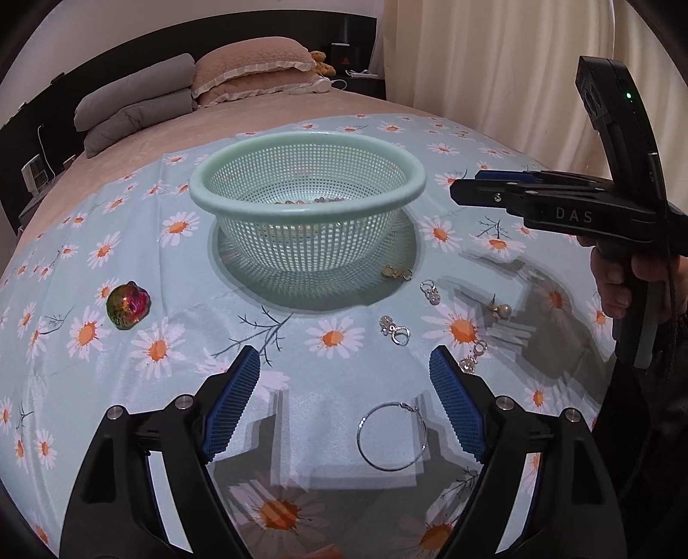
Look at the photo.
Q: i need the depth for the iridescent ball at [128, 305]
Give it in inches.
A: Approximately 6.7 in
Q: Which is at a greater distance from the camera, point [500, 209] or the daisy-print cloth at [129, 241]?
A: Point [500, 209]
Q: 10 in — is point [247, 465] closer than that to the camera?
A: Yes
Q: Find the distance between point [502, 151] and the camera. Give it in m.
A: Approximately 0.553 m
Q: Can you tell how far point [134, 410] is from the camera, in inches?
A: Approximately 5.0 in
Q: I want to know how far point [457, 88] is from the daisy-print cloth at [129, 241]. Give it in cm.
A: Approximately 150.3 cm
